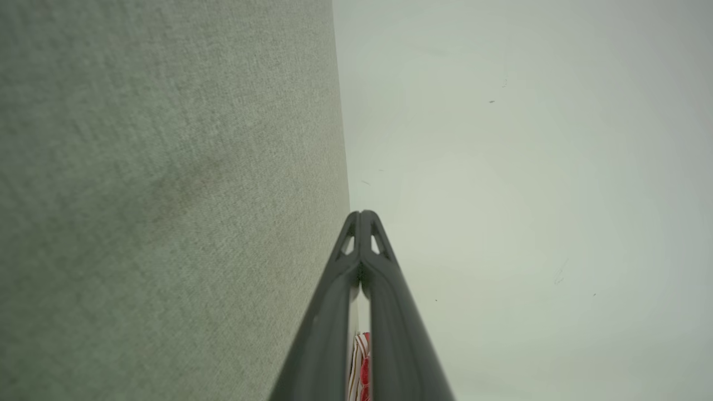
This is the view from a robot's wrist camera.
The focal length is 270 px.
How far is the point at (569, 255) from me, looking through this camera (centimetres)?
50 cm

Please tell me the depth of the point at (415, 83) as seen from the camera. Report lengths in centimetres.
40 cm

